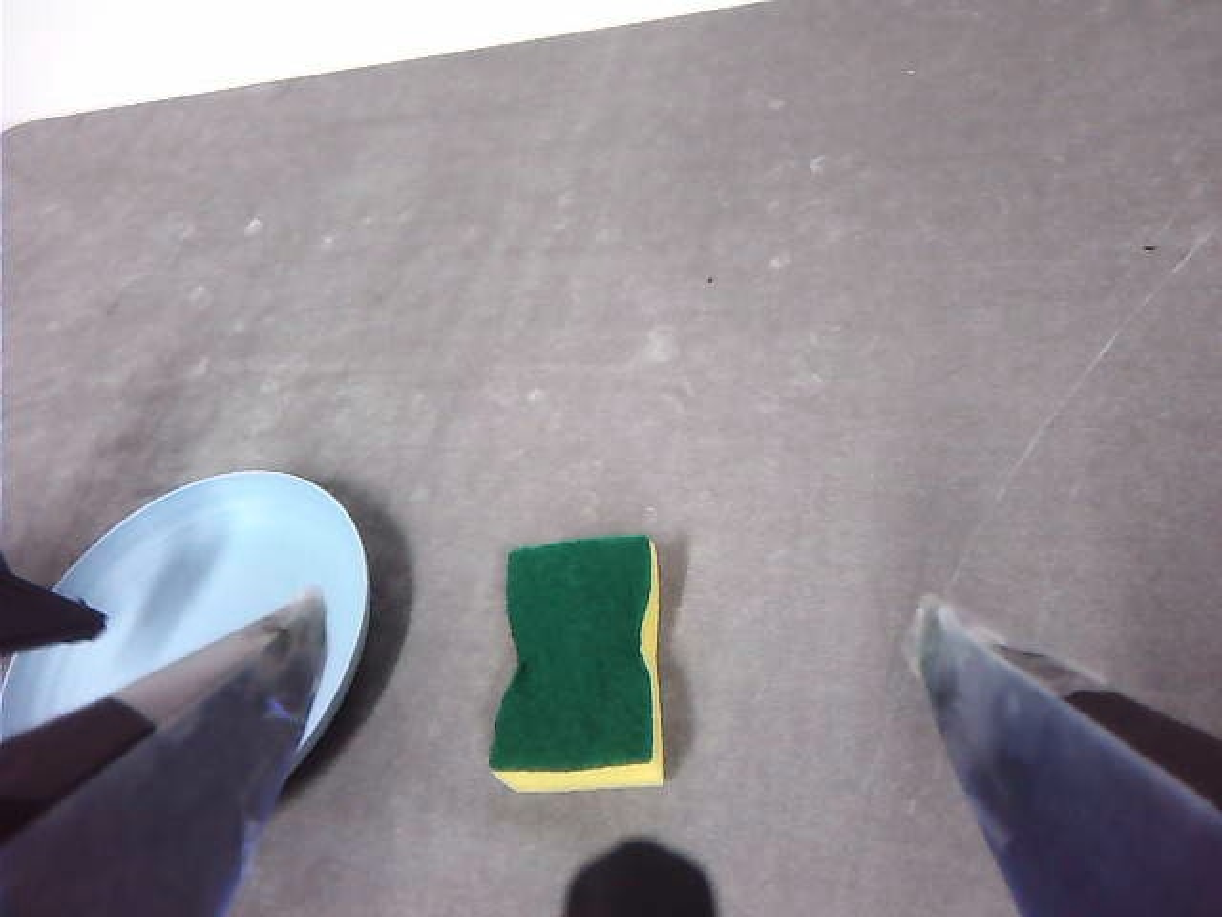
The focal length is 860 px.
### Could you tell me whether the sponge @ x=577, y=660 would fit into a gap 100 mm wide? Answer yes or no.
Yes

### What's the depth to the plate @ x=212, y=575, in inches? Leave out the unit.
18.3

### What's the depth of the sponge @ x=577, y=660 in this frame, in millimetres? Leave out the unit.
358

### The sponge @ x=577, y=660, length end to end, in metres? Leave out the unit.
0.103

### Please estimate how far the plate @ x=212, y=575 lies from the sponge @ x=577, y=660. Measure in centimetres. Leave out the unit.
22.9

